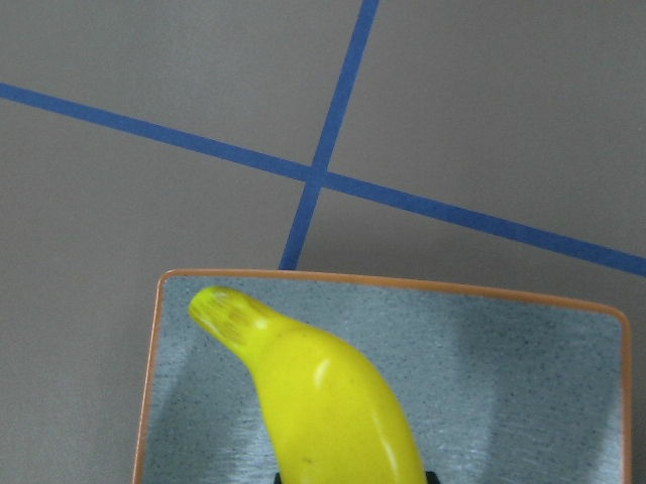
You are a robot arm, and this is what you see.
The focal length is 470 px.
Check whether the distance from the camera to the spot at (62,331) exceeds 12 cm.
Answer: yes
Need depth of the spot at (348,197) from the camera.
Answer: 28.1 cm
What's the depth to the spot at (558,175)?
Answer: 26.6 cm
